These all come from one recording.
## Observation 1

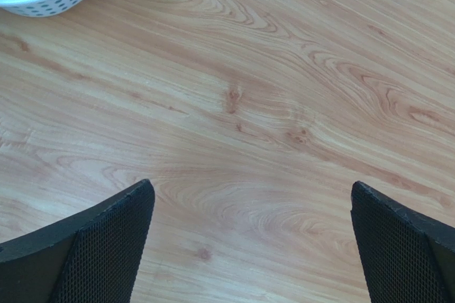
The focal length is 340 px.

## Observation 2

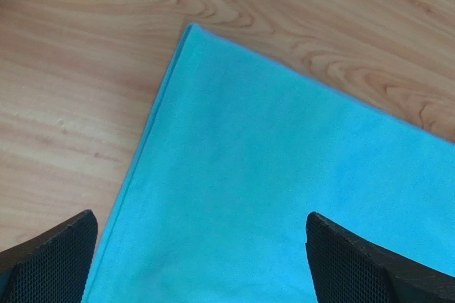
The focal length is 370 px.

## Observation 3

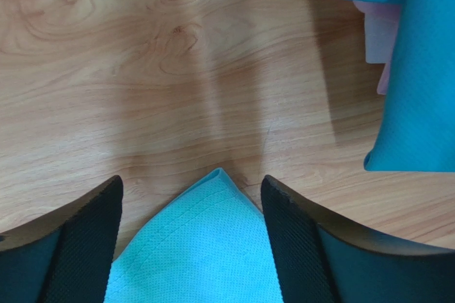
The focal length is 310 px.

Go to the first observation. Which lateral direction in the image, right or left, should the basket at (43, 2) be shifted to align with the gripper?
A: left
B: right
B
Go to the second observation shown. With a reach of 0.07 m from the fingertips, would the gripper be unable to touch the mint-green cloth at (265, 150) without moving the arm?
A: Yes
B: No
A
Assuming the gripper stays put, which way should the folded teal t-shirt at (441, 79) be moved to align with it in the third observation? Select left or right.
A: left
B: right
A
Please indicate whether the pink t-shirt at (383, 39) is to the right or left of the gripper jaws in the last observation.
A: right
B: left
A
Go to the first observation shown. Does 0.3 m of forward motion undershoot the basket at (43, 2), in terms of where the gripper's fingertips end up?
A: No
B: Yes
A
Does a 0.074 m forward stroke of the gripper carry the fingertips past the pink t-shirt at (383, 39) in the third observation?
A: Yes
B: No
A
